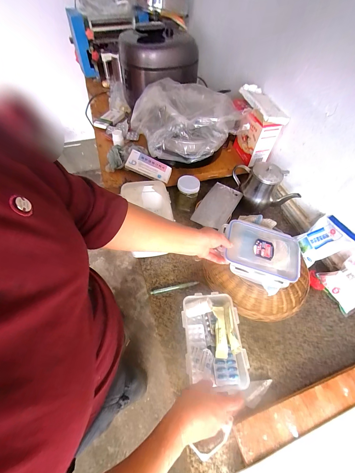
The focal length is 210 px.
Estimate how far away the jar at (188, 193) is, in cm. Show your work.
Opposite edges: (191, 175), (182, 210)
Physical size parallel to the image plane ≈ 12.1 cm
Size in pixels = √((191 − 182)² + (210 − 175)²) = 36 px
Depth = focal length × physical size / size in pixels = 210 × 12.1 / 36 = 70.6 cm
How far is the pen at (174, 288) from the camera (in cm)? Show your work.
Opposite edges: (149, 293), (198, 283)
Physical size parallel to the image plane ≈ 13.8 cm
Size in pixels = √((198 − 149)² + (293 − 283)²) = 50 px
Depth = focal length × physical size / size in pixels = 210 × 13.8 / 50 = 58.0 cm
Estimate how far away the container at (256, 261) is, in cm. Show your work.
Opposite edges: (222, 252), (301, 252)
Physical size parallel to the image plane ≈ 19.9 cm
Size in pixels = 301 − 222 = 79 px
Depth = focal length × physical size / size in pixels = 210 × 19.9 / 79 = 52.9 cm
